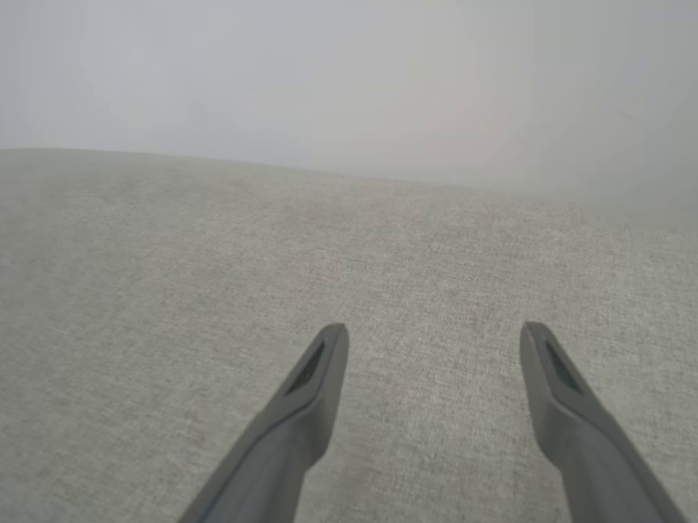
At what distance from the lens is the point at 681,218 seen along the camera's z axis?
23.8cm

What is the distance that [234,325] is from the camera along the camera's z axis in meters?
0.207

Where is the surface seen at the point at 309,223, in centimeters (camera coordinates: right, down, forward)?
(-2.4, -2.4, 27.9)

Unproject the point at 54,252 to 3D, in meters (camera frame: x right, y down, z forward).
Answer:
(-0.183, -0.005, 0.296)

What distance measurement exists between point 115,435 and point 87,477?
0.62 inches

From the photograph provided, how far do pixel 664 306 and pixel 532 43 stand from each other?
0.944 ft

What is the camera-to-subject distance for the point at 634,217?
0.244 m

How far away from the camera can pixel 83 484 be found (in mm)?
156

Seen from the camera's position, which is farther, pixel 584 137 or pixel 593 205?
pixel 584 137

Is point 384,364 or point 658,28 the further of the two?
point 658,28

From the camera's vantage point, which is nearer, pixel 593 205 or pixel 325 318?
pixel 325 318

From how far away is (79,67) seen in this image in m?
0.580

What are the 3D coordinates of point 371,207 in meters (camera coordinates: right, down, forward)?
(0.015, -0.037, 0.290)

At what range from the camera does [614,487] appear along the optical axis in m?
0.057

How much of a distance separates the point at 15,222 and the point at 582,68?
18.76 inches

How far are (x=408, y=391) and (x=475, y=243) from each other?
10.9 cm

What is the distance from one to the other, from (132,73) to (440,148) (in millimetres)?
387

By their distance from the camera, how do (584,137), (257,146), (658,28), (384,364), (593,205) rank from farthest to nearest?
(257,146)
(584,137)
(658,28)
(593,205)
(384,364)

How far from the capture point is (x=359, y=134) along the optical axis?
1.549ft

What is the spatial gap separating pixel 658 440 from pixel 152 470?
171mm

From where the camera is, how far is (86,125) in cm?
62.8

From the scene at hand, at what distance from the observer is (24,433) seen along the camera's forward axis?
0.585 feet

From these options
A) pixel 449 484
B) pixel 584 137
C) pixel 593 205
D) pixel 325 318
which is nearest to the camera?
pixel 449 484
